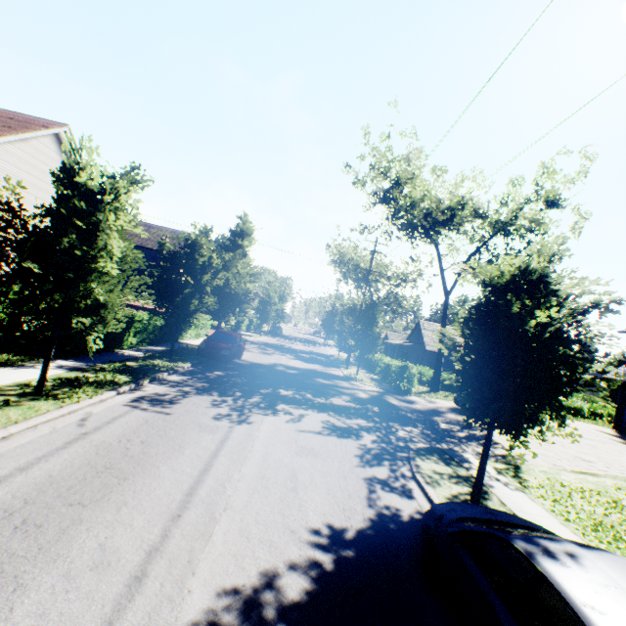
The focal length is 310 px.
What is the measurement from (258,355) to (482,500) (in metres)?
18.7

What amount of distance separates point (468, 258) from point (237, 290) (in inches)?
730

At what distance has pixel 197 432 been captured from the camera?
802 centimetres

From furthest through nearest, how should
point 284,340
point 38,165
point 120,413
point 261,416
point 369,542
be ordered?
point 284,340
point 38,165
point 261,416
point 120,413
point 369,542

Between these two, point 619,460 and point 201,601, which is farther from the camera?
point 619,460

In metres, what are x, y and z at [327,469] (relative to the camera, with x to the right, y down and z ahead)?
(0.35, 3.84, 7.71)

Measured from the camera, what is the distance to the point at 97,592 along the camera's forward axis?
11.3 ft

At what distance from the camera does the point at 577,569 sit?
311 centimetres

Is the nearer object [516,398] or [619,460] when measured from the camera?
[516,398]

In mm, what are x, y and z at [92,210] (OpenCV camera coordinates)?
(-5137, -2380, 7289)

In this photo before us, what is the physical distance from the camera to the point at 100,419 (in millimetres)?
7551

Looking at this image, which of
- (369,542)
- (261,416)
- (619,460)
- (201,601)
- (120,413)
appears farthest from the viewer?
(619,460)

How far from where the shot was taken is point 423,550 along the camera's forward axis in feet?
16.7

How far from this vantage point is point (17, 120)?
66.3ft

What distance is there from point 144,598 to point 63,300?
652 centimetres

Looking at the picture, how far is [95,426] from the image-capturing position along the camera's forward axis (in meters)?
7.11

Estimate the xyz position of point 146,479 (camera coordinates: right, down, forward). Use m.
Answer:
(-2.99, 2.99, 5.61)

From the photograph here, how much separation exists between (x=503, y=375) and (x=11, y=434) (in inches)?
390

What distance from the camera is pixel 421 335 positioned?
47656 millimetres

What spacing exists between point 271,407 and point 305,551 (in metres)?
7.01

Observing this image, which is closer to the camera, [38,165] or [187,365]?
[187,365]

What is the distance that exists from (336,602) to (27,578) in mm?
3558

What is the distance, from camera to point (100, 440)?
6570 millimetres
